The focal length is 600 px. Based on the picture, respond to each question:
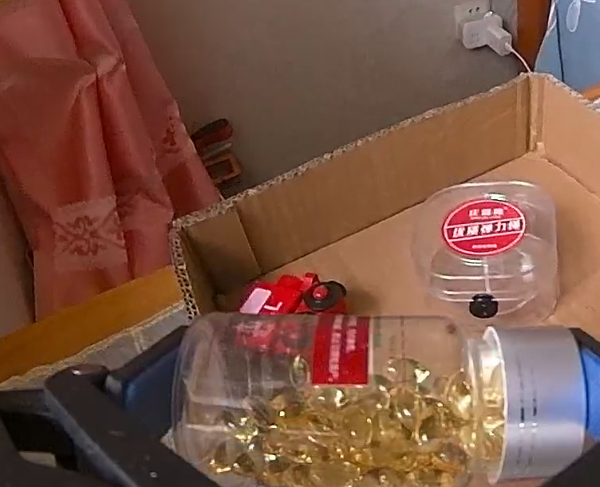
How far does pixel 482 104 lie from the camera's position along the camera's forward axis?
1.131 feet

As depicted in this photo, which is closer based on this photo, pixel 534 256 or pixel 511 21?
pixel 534 256

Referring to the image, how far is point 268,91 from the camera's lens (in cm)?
103.9

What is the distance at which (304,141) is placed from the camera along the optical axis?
3.709 ft

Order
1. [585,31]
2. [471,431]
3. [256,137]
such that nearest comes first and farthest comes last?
[471,431] → [585,31] → [256,137]

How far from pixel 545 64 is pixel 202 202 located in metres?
0.62

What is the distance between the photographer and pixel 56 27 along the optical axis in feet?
1.81

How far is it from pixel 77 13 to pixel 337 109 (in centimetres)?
63.2

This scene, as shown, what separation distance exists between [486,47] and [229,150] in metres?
0.55

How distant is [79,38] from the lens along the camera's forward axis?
1.911ft

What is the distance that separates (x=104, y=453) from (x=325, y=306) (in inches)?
8.73

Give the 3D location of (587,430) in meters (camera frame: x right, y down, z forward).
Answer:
(0.054, 0.037, 0.101)

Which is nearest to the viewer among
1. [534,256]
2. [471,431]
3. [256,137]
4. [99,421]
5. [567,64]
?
[99,421]

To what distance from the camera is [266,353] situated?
0.384 ft

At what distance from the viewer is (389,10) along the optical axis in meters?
1.02

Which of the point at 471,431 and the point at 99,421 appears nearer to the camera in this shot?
the point at 99,421

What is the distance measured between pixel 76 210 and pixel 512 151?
490 millimetres

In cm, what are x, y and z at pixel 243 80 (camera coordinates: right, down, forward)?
(-10.2, -28.1, 101.2)

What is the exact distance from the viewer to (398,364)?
11.3 centimetres

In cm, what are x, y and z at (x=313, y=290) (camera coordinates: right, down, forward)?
(0.6, 2.4, 30.0)

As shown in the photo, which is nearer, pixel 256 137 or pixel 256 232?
pixel 256 232

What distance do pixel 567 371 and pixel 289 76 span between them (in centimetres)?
98.5

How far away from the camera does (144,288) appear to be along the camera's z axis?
0.39m
